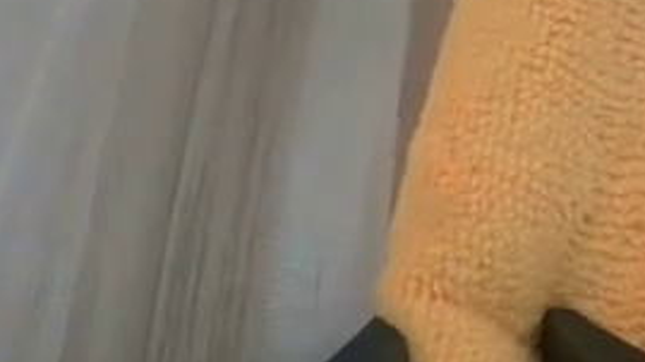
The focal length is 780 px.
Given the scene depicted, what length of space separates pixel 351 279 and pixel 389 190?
0.014m

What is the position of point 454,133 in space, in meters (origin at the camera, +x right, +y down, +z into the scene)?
(0.018, -0.006, 0.102)

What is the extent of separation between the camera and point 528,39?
0.106m

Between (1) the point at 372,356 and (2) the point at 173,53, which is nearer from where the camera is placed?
(1) the point at 372,356

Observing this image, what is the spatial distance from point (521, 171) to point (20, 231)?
66mm

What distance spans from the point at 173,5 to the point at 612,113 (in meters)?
0.065

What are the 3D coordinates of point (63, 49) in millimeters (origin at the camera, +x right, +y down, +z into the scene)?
(-36, -18, 114)

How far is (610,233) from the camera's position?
102 mm

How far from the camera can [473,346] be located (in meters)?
0.091

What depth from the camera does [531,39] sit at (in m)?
0.106

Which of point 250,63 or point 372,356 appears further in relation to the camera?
point 250,63

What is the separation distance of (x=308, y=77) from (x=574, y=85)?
3.7 centimetres

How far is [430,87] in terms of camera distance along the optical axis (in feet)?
0.364

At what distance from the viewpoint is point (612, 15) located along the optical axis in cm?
11.0

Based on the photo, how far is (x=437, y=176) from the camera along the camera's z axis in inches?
3.95

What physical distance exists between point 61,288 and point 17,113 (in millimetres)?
25

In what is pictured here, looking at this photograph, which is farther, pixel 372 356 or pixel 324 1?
pixel 324 1

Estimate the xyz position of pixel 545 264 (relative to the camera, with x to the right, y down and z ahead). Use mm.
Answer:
(29, 11, 98)

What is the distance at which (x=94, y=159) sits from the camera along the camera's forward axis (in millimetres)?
110

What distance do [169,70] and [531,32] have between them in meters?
0.051

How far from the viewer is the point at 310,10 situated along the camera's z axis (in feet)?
0.371
